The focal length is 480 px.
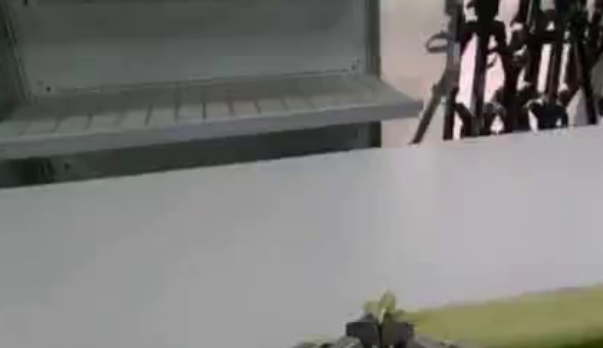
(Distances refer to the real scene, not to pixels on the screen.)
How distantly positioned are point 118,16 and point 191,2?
178 millimetres

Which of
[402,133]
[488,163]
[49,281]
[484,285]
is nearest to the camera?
[484,285]

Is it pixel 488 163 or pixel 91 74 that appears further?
pixel 91 74

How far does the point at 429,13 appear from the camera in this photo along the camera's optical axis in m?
1.369

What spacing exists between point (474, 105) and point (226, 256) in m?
1.003

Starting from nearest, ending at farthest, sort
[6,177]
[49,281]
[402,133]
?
[49,281] < [6,177] < [402,133]

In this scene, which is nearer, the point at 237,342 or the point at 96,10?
the point at 237,342

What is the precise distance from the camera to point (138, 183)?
1.802ft

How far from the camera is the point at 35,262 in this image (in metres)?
0.398

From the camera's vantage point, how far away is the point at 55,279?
1.225ft

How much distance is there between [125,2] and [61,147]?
1.486 feet

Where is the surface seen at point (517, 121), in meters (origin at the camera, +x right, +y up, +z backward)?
(0.623, 0.151, -1.321)

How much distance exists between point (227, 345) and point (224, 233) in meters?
0.147

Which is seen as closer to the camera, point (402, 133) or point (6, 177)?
point (6, 177)

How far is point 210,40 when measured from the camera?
50.83 inches

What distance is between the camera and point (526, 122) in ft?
4.361

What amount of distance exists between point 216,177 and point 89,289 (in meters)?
0.218

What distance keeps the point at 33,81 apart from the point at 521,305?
1267 mm

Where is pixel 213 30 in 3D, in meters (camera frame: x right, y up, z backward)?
(-0.222, 0.365, -1.285)

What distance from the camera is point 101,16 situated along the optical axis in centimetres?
122.6

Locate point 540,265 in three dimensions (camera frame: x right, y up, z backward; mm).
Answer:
(186, -71, -347)

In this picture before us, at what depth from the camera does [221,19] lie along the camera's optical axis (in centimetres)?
128.0

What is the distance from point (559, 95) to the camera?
4.975 ft
